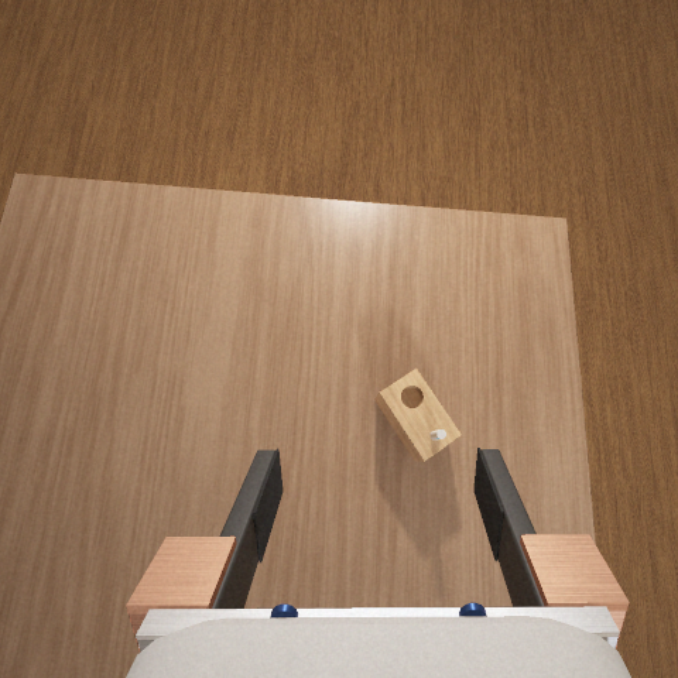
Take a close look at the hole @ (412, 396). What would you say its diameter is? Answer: Approximately 0.7 inches.
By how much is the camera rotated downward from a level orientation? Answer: Approximately 75°.
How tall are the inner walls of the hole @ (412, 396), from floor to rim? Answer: Approximately 0.5 inches.
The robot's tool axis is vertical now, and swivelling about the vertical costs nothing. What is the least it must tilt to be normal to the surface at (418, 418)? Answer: Approximately 0°.
